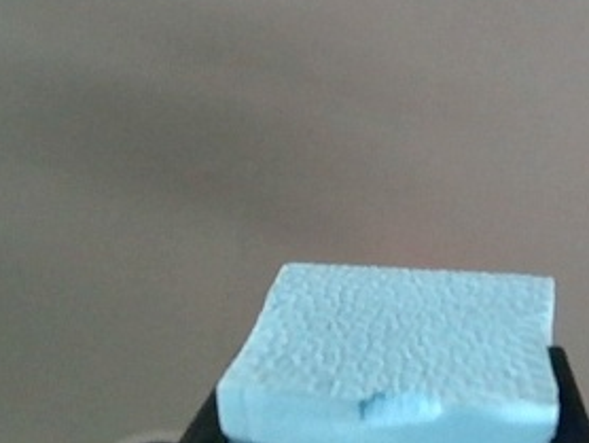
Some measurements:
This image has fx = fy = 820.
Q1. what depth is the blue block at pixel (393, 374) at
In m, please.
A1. approximately 0.137 m

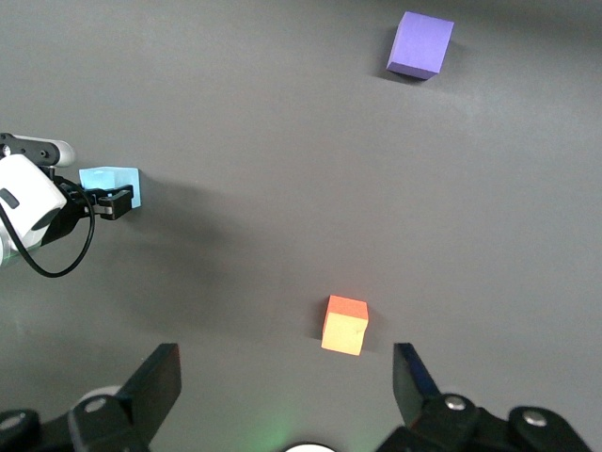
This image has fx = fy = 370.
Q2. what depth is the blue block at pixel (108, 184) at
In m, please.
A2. approximately 0.534 m

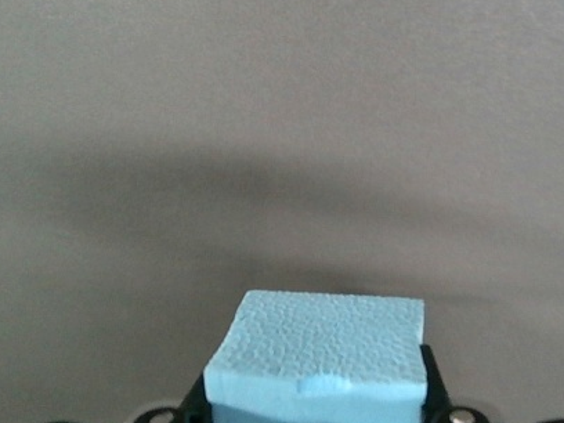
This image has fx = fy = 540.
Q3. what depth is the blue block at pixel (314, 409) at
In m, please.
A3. approximately 0.127 m

